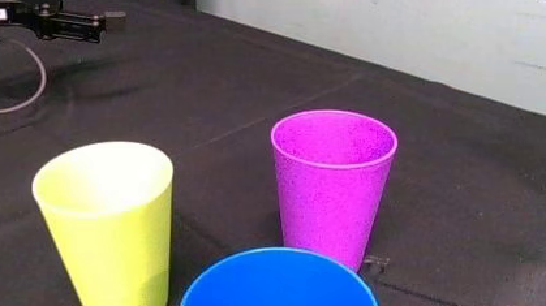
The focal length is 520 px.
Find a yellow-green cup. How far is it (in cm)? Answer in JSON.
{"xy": [102, 194], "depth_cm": 26.4}
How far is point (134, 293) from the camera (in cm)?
24.3
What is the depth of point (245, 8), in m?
1.125
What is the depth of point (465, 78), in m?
0.775
